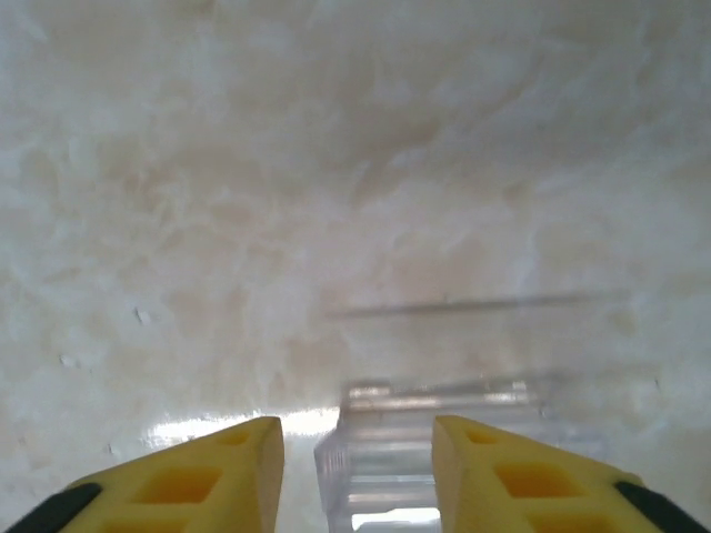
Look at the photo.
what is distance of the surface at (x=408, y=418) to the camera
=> 0.220 m
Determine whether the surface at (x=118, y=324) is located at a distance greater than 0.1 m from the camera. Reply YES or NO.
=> YES
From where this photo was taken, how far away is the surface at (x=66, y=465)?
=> 0.239 m
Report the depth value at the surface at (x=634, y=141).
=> 0.194 m
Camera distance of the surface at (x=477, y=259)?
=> 0.207 m
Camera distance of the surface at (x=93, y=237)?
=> 0.221 m
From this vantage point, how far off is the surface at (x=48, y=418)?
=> 0.236 m
